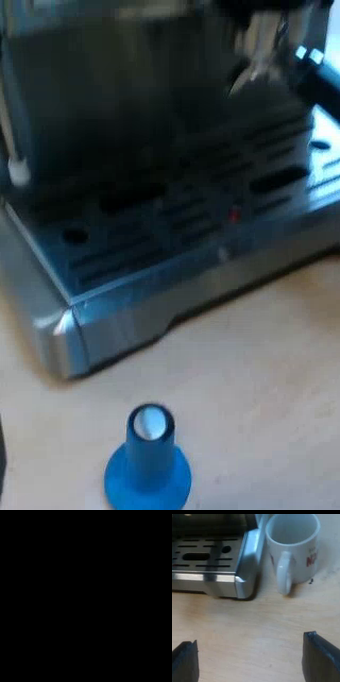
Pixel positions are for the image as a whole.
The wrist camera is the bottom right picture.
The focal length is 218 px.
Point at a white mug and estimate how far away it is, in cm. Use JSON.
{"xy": [293, 547], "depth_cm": 32.0}
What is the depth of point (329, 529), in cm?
44.5
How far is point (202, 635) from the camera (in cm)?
38.4
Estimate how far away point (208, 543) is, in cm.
41.5
